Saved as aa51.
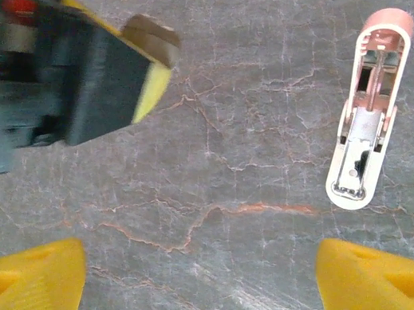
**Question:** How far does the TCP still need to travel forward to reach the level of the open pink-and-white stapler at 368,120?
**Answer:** 3.8 inches or so.

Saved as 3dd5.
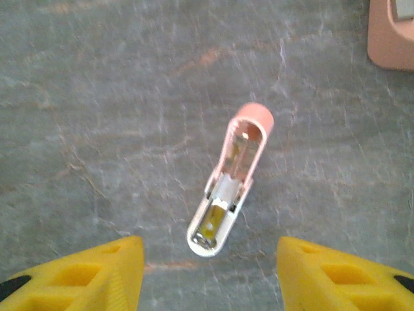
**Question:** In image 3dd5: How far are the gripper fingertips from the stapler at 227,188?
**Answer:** 3.2 inches.

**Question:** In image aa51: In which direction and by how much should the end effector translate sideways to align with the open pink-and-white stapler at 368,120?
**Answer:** Looks like 3.8 inches right.

